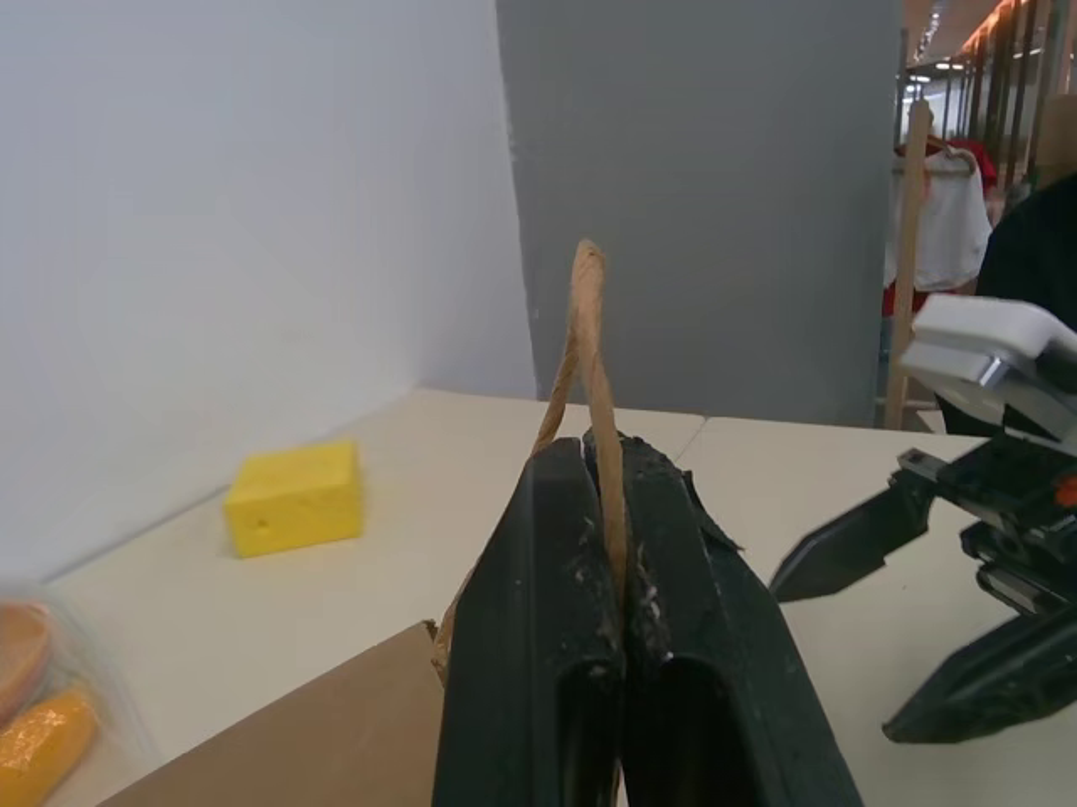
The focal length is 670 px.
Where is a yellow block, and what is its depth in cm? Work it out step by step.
Pixel: (293, 500)
Edge pixels: (226, 511), (358, 486)
Size in pixels = √((358 − 226)² + (511 − 486)²) = 134 px
Actual size ≈ 10.1 cm
Distance from the camera = focal length × actual size / size in pixels = 670 × 10.1 / 134 = 50.5 cm
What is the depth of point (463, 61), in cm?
84.3
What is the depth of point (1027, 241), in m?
0.903
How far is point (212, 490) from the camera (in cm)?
63.6
